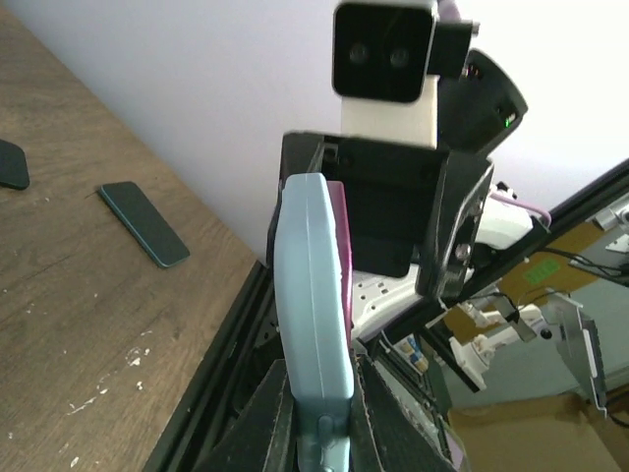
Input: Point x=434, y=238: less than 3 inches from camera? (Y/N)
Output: N
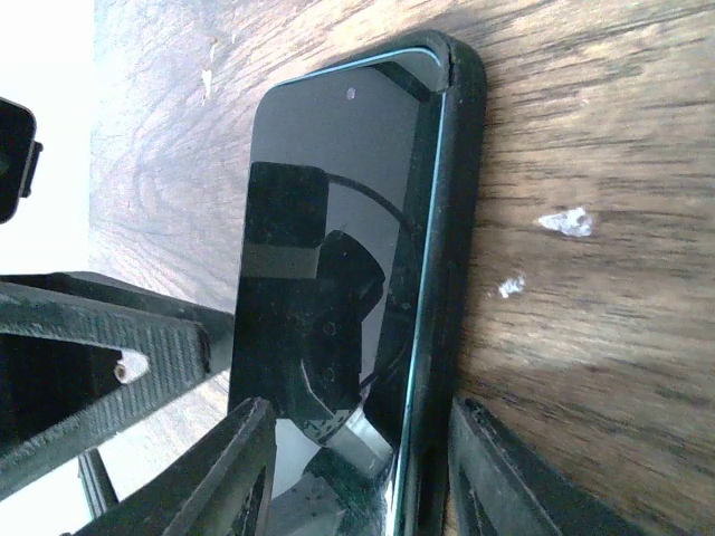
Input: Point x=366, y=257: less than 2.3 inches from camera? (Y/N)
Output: N
